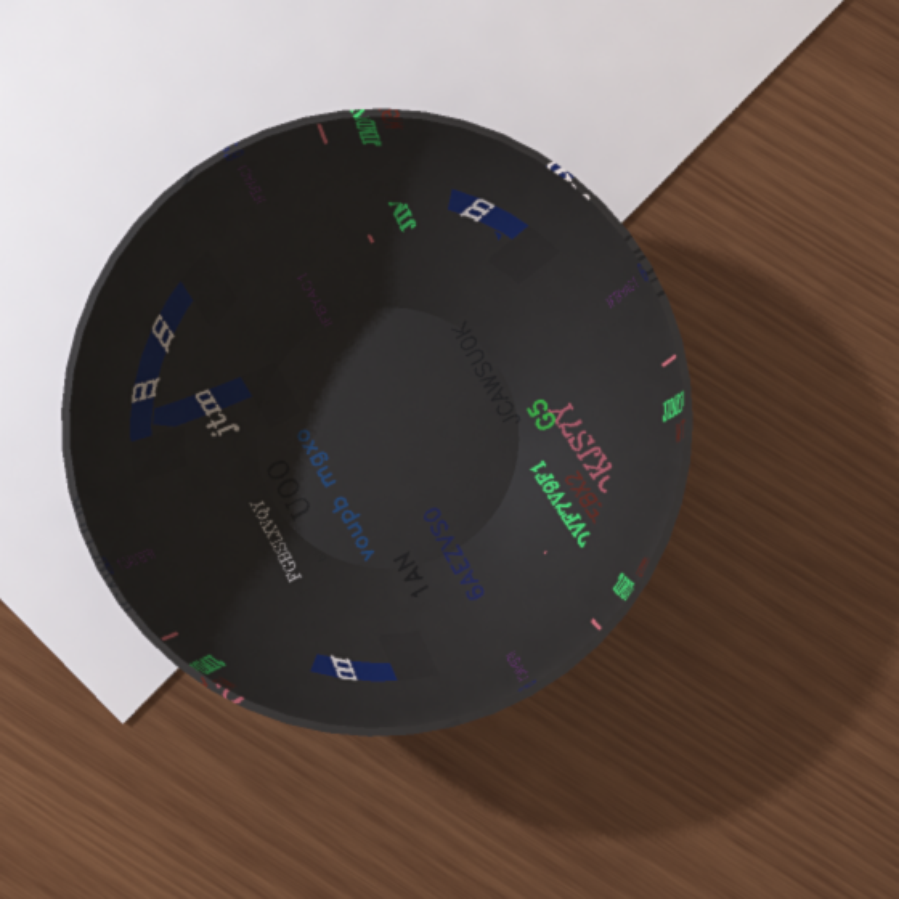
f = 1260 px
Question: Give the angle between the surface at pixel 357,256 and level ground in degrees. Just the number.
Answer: 44

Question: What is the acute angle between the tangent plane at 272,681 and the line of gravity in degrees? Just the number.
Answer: 24

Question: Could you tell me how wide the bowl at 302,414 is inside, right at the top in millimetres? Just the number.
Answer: 139

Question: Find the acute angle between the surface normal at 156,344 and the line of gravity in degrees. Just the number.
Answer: 55

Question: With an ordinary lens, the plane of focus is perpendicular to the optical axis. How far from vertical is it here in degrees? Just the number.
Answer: 85

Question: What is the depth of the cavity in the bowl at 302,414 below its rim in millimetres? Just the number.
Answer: 50

